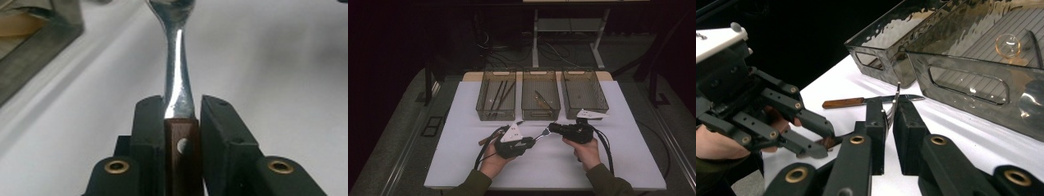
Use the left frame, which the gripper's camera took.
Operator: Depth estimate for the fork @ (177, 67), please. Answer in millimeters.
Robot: 109
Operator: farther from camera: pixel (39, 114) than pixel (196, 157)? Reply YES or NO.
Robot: YES
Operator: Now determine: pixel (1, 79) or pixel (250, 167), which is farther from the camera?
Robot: pixel (1, 79)
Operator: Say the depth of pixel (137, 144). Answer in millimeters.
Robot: 73
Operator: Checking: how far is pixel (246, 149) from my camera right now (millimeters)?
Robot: 74
